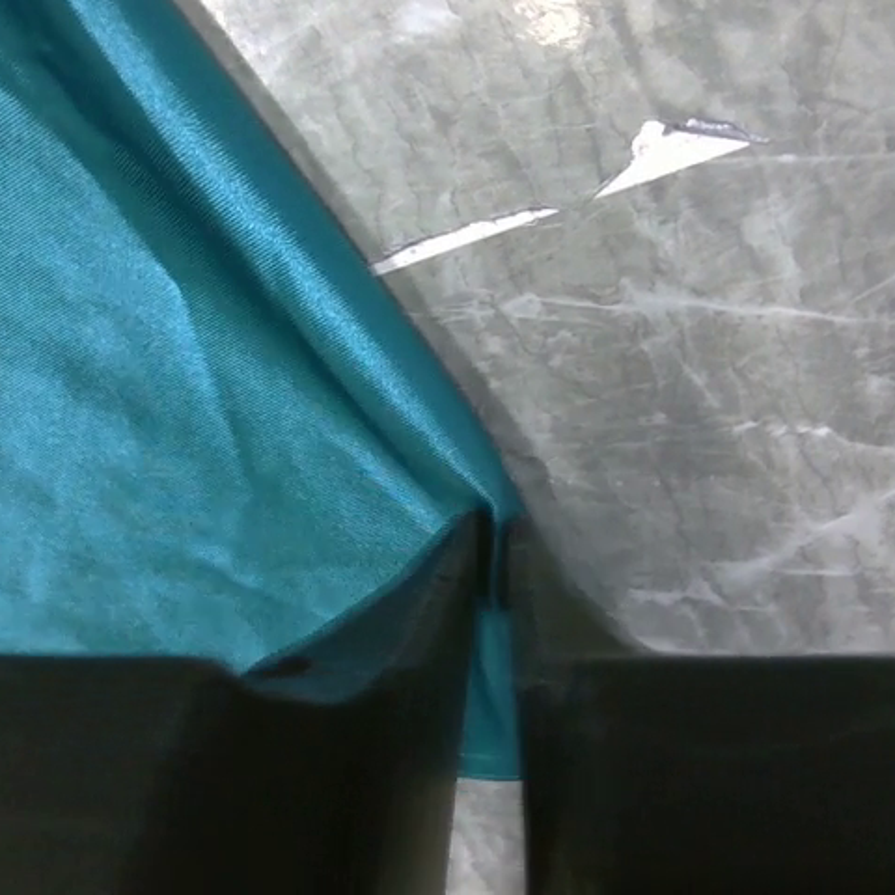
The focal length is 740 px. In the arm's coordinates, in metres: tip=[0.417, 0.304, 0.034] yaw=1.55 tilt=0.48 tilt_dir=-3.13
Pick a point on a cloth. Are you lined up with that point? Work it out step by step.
Cloth: pixel (189, 439)
Spot straight below the gripper: (494, 496)
Gap right in the image: about -0.067 m
Gap up in the image: about 0.014 m
Image right, in the arm's axes = (cos(yaw), sin(yaw)) = (cos(1.55), sin(1.55)) = (0.021, 1.000)
Image up, in the arm's axes = (-sin(yaw), cos(yaw)) = (-1.000, 0.021)
Move = gap right * image right + gap up * image up = -0.067 * (0.021, 1.000) + 0.014 * (-1.000, 0.021) = (-0.015, -0.067) m
New position = tip + move = (0.417, 0.304) + (-0.015, -0.067) = (0.402, 0.237) m
Length of the move = sqrt((-0.015)^2 + (-0.067)^2) = 0.069 m
Lined up (within 0.02 m)? 0.069 >= 0.02, so no
